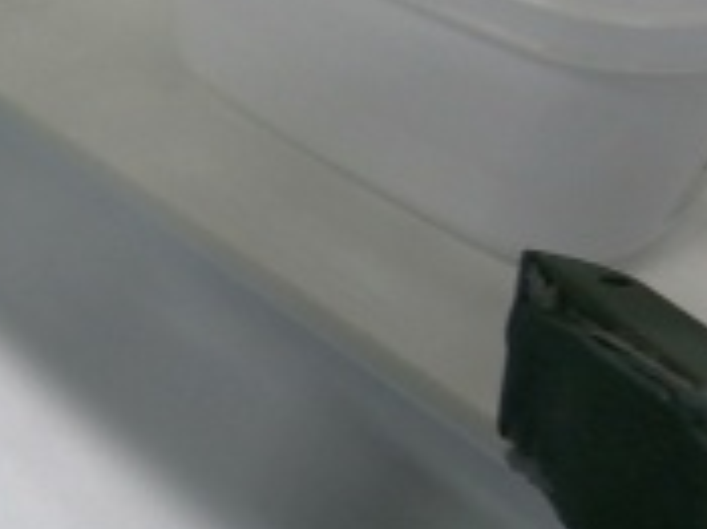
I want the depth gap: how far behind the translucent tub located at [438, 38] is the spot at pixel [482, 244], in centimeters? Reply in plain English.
About 3 cm further away.

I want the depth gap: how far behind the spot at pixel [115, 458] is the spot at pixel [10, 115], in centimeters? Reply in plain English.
About 4 cm further away.

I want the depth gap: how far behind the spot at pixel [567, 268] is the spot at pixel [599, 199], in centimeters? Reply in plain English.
About 5 cm further away.

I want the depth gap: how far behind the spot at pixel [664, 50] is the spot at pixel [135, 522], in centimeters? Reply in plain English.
About 3 cm further away.

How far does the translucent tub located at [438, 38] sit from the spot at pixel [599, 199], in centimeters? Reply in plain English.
Around 4 cm, point to point.

